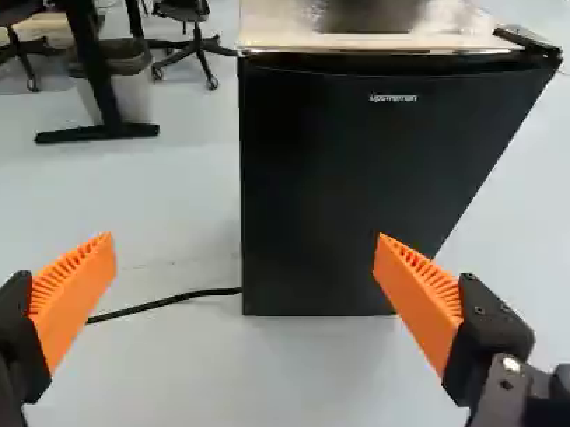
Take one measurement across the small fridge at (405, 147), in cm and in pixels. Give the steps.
Real size: about 44.8 cm
Endpoints: (241, 147), (504, 147)
Apparent size = 504 - 241 = 263 px
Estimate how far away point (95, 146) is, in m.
1.490
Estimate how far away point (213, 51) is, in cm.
212.2
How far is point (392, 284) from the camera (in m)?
0.164
